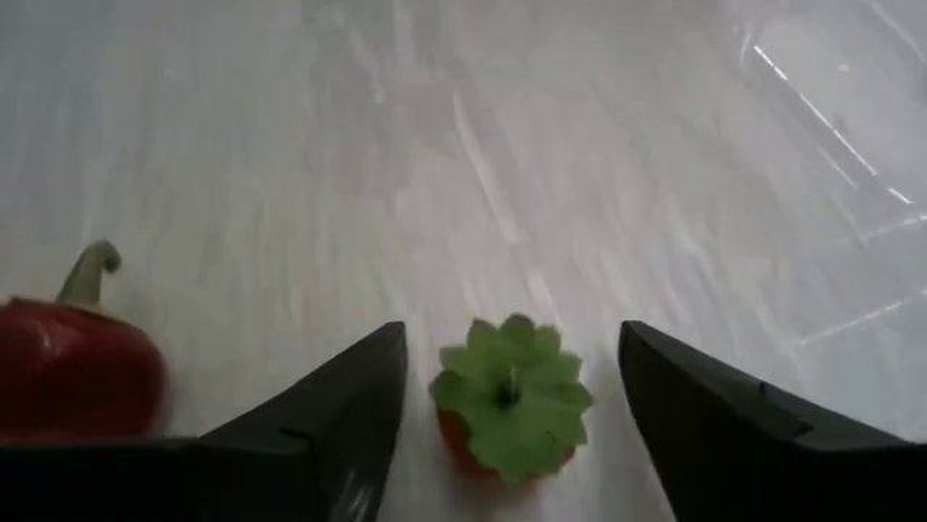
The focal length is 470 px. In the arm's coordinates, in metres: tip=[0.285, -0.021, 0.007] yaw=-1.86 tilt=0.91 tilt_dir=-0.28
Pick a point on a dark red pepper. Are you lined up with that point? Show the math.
Dark red pepper: at (81, 367)
Where the gripper would land if lowered vertically: (516, 345)
Gap right in the picture ≈ -0.089 m
Gap up in the picture ≈ -0.010 m
Picture right, in the arm's axes = (cos(yaw), sin(yaw)) = (cos(-1.86), sin(-1.86)) = (-0.285, -0.958)
Picture up, in the arm's axes = (-sin(yaw), cos(yaw)) = (0.958, -0.285)
Move = gap right × picture right + gap up × picture up = -0.089 × (-0.285, -0.958) + (-0.010) × (0.958, -0.285) = (0.016, 0.088) m
Target = tip + move = (0.285, -0.021) + (0.016, 0.088) = (0.301, 0.067) m
Distance to move = √(0.016² + 0.088²) = 0.089 m
Lined up (within 0.02 m)? 0.089 ≥ 0.02, so no
